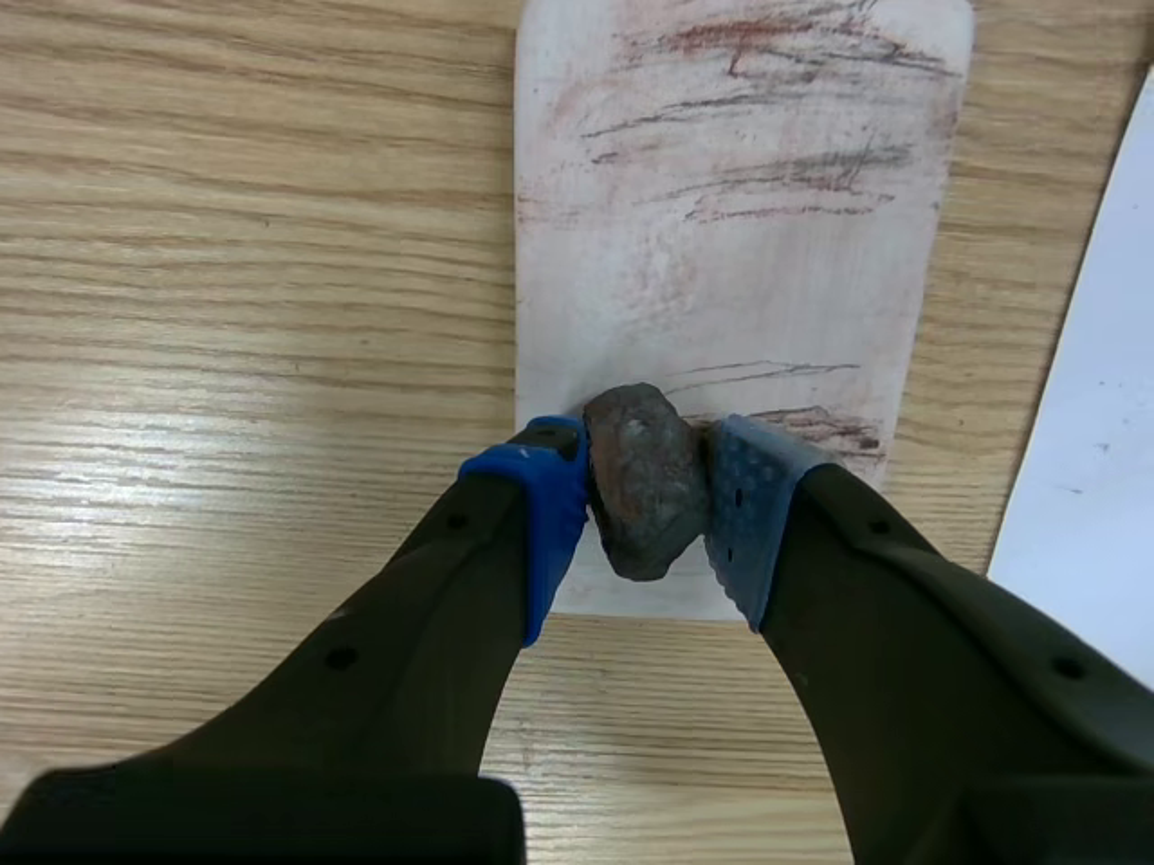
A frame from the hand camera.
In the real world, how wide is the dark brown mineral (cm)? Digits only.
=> 1.9
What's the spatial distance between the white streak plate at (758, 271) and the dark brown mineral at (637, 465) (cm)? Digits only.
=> 3.7
